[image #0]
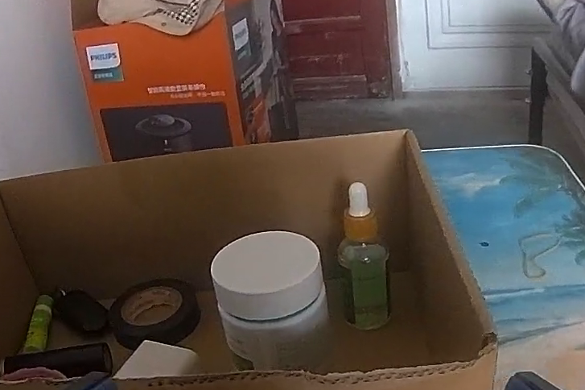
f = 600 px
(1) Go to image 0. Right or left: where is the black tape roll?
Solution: left
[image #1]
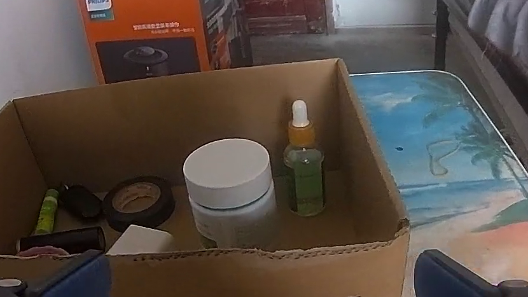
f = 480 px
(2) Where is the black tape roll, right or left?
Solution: left
